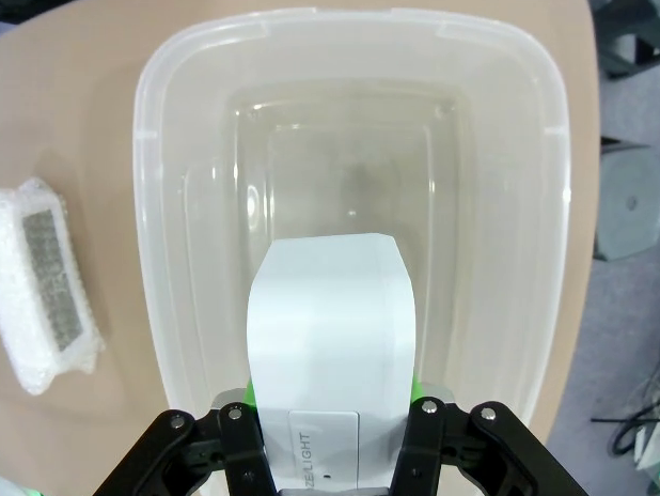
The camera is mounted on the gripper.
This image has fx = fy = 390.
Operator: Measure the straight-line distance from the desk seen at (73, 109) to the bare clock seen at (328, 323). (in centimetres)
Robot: 29.5
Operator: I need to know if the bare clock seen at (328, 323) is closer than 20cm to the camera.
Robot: yes
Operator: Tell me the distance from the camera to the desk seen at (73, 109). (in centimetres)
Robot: 25.5
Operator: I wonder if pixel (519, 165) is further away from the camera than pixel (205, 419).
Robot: yes
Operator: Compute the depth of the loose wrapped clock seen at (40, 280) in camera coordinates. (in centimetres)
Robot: 23.0
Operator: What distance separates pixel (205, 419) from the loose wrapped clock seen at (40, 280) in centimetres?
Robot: 21.8
